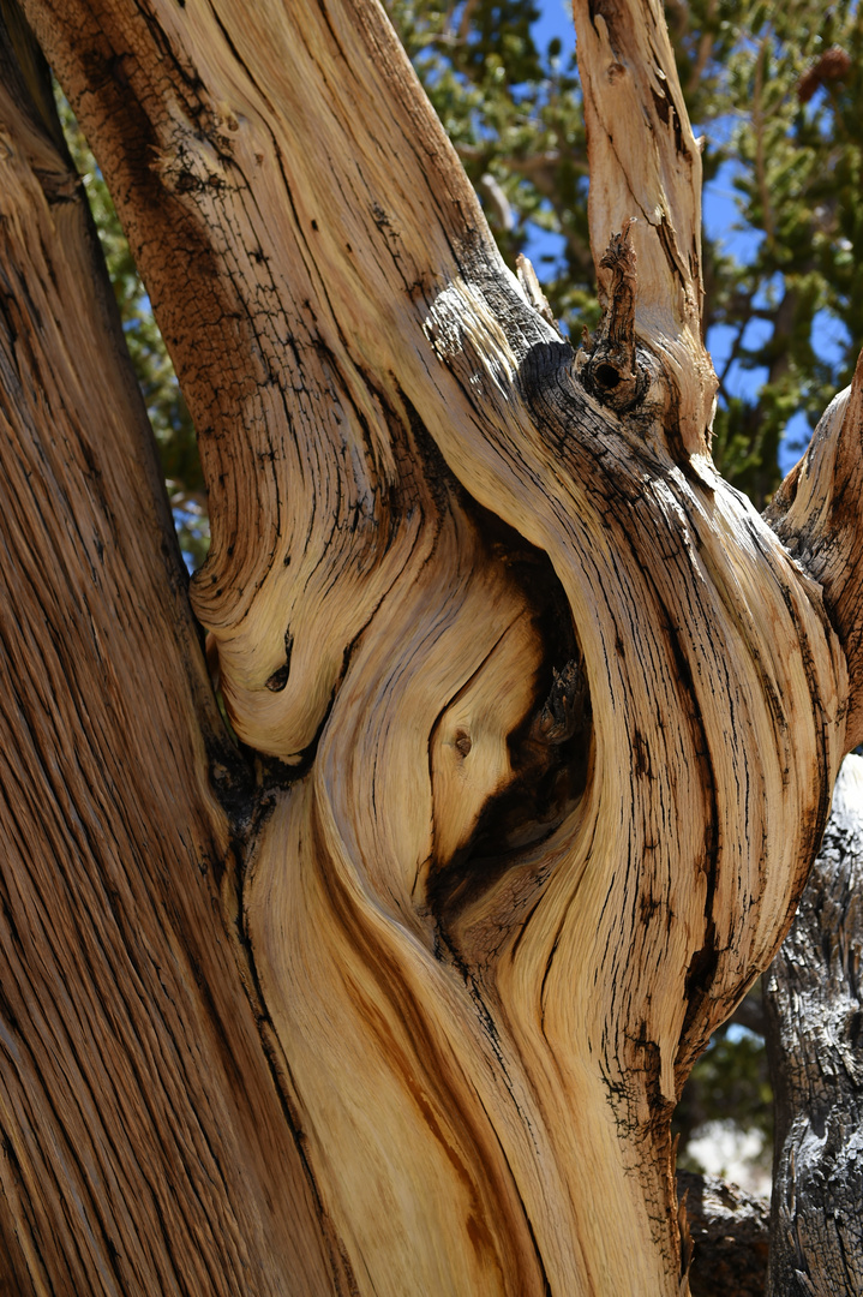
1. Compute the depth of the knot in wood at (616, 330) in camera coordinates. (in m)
Close to 0.994 metres.
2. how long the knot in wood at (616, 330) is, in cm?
around 13.0 centimetres
